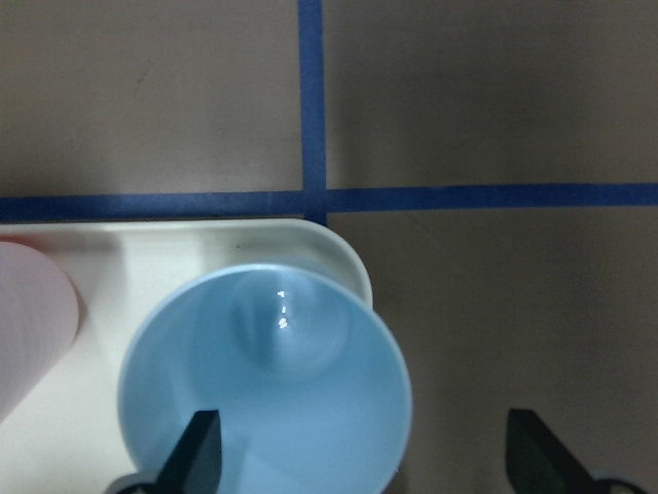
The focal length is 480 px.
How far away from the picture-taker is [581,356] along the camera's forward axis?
0.217 meters

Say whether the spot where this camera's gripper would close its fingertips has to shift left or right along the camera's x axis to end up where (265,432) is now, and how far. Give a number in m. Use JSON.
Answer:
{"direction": "left", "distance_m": 0.035}

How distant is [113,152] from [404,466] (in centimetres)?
18.9

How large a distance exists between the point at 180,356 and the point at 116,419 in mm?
83

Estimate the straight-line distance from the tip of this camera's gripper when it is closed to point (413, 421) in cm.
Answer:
6.7

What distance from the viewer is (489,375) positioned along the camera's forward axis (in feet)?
0.709

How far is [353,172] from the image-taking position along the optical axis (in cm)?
20.1

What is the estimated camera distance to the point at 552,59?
198mm

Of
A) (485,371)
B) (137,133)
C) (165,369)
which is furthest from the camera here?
(485,371)

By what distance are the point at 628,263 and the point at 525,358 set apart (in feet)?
0.203

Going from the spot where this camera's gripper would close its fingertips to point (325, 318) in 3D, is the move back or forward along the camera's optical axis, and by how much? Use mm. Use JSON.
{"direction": "forward", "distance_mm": 44}

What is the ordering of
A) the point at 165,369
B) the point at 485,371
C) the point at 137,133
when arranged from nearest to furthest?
the point at 165,369 → the point at 137,133 → the point at 485,371

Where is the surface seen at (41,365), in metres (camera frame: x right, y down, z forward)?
(-0.103, 0.042, 0.169)

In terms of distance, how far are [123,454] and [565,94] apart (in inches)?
9.77

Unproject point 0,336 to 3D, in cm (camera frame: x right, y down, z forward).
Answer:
(-9.8, 2.6, 14.1)

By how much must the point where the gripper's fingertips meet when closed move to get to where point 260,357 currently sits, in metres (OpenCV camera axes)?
(-0.043, -0.011, 0.045)

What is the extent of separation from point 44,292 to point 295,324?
9.6 centimetres

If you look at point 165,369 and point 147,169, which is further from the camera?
point 147,169

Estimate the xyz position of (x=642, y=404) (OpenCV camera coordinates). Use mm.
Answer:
(145, 73, 221)

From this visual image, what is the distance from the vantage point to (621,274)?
212 mm

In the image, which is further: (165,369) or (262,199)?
(262,199)

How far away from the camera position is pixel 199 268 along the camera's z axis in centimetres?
20.2

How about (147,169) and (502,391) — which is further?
(502,391)

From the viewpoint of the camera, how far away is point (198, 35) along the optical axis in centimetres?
19.1

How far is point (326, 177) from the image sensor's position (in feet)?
0.660

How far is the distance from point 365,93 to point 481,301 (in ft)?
0.337

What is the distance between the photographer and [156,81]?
0.193m
